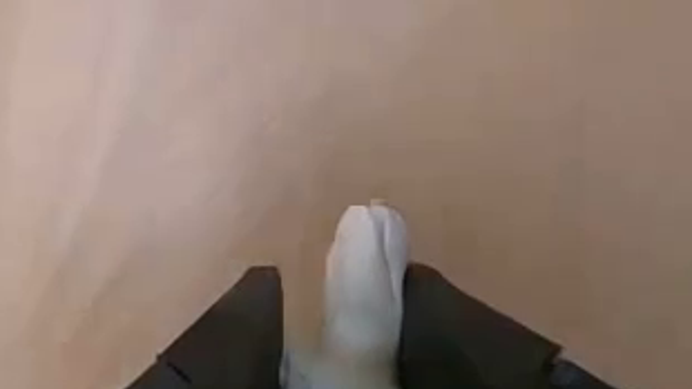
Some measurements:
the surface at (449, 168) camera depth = 13.5 cm
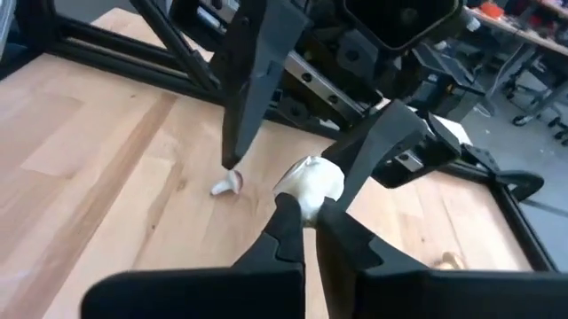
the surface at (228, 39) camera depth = 14.3 cm
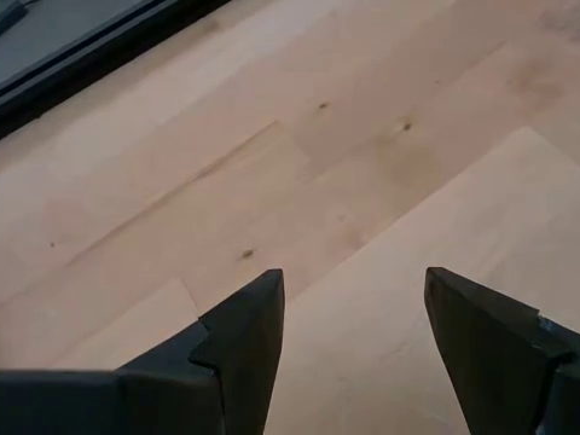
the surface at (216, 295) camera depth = 19.8 cm
